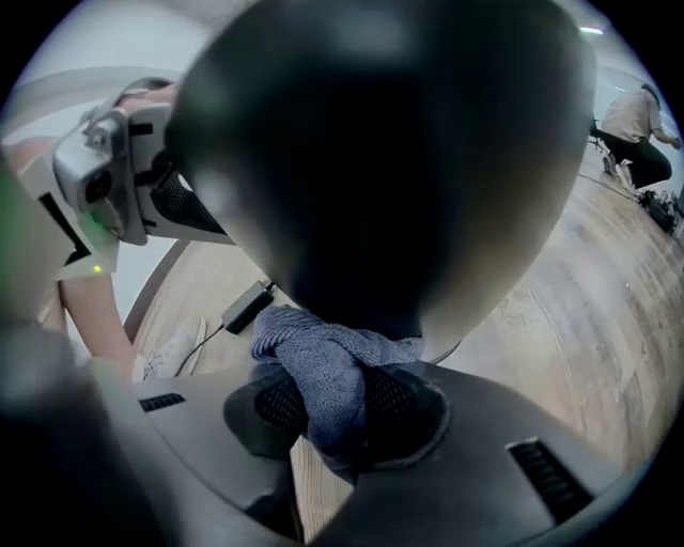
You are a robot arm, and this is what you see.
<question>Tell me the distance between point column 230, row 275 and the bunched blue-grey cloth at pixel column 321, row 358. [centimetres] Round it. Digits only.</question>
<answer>49</answer>
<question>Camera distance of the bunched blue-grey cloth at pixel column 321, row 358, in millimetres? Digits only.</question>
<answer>66</answer>
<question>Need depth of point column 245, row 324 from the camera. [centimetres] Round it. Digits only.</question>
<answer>29</answer>
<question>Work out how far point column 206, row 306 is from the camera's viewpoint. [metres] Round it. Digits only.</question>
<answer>0.38</answer>
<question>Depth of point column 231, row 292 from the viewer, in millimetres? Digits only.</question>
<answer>381</answer>
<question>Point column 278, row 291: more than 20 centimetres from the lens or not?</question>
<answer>Yep</answer>
